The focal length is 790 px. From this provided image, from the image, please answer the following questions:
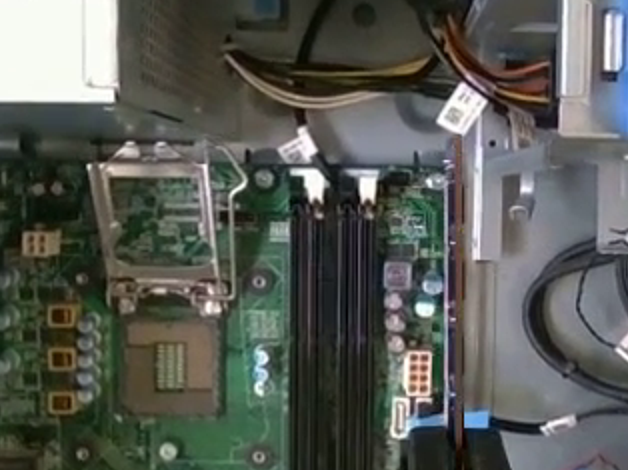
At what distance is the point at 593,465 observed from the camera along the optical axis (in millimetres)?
339

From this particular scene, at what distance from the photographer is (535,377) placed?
1.124ft

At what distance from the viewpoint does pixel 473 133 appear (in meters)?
0.338

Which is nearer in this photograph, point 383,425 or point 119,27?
point 119,27

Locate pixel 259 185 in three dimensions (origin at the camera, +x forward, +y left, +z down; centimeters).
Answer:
(33.4, 2.2, -2.1)

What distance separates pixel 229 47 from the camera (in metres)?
0.317

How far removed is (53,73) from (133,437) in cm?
19.6

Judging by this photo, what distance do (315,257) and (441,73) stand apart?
0.094 metres

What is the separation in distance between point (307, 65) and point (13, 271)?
0.493 feet

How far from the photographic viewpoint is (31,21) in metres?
0.195

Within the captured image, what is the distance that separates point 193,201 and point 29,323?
87 millimetres

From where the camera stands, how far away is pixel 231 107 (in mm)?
329

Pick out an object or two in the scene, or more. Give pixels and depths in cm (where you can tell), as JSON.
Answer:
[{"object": "processor socket", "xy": [171, 349], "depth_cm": 34.0}, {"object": "ram", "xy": [457, 309]}]

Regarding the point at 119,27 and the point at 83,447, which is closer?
the point at 119,27

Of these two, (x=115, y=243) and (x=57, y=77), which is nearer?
(x=57, y=77)

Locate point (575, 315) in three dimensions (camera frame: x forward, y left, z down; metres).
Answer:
(0.340, -0.116, 0.035)

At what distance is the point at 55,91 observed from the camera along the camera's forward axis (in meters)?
0.195

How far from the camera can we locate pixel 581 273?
338mm
